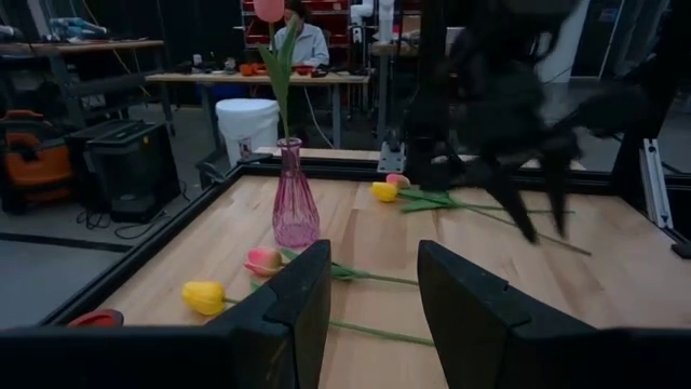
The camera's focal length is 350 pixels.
the pink vase range from camera (m): 0.49
width of the yellow tulip at (202, 293) in scene (m): 0.04
viewer distance to the yellow tulip at (202, 293) (m): 0.37
